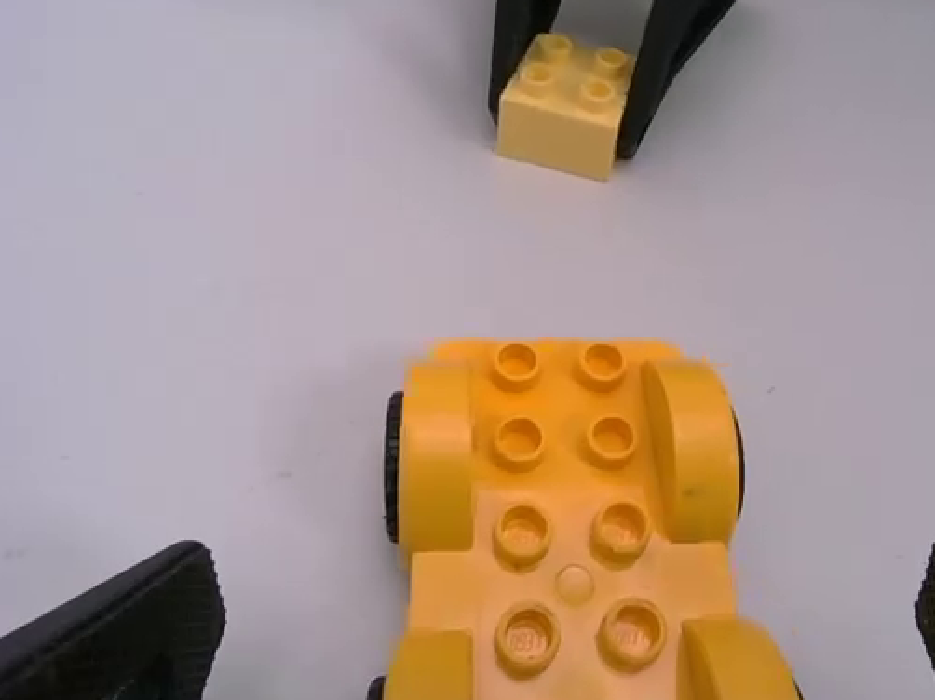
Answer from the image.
Would a depth camera at this viewpoint give the yellow rectangular plastic brick at pixel (567,479) a greater depth reading than the block at pixel (563,101)? Format: JSON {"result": "no"}
Does the yellow rectangular plastic brick at pixel (567,479) miss out on being the less distant of it and the block at pixel (563,101) from the lens? Format: JSON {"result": "no"}
